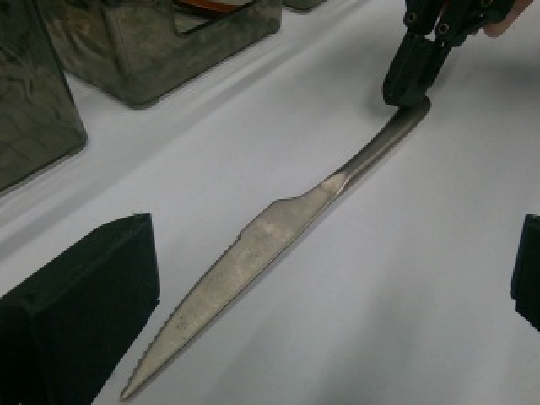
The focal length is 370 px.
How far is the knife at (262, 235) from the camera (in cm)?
17.1
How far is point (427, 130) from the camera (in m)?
0.231
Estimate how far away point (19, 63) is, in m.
0.143
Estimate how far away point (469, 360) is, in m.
0.138
